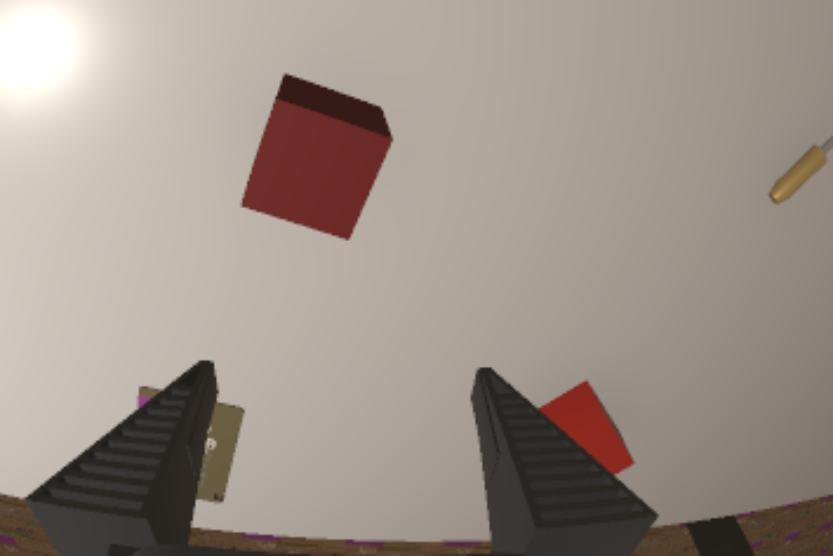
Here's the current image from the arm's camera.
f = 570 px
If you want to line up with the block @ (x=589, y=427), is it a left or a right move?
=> right
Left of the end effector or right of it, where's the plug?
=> right
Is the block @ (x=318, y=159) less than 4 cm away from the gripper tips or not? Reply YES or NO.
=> NO
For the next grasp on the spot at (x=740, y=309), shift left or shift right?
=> right
